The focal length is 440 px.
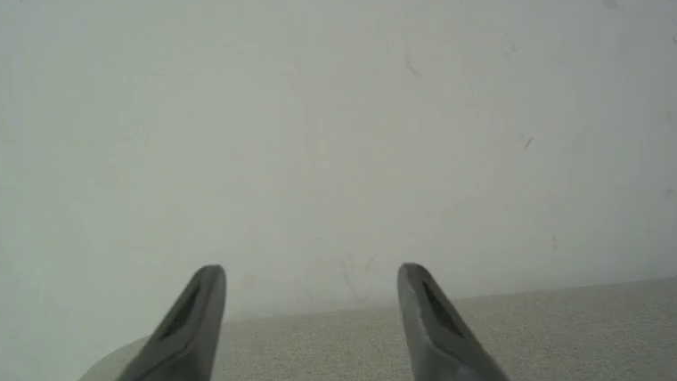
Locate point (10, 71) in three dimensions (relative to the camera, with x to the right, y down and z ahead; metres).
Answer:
(-0.430, -0.156, 0.559)

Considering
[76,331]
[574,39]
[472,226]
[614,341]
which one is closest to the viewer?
[614,341]

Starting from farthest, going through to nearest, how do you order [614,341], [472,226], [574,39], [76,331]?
1. [76,331]
2. [472,226]
3. [574,39]
4. [614,341]

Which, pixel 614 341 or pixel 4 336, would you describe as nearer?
pixel 614 341

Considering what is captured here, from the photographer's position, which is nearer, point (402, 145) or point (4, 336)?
point (402, 145)

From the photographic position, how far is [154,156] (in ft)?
1.889

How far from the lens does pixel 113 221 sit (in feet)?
2.037

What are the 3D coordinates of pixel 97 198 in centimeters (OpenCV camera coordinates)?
(-34.3, 1.1, 61.0)

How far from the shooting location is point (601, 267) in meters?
0.550

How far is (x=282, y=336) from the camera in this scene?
0.438 metres

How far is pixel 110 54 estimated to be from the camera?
0.535 metres

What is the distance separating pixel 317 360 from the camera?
0.381 meters

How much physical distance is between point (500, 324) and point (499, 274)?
0.203m

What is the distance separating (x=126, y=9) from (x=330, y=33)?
24.5 cm

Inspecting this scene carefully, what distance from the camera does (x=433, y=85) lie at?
49.9 cm

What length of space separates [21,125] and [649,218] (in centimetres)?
81.7

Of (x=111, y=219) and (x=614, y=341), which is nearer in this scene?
(x=614, y=341)

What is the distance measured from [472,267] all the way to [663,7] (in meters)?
0.348

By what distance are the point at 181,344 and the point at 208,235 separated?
1.804ft

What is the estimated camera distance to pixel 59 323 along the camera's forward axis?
0.708 m

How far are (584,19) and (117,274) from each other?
69.6 centimetres

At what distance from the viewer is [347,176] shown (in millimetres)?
551

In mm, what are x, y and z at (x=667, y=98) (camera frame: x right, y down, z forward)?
(352, -99, 473)
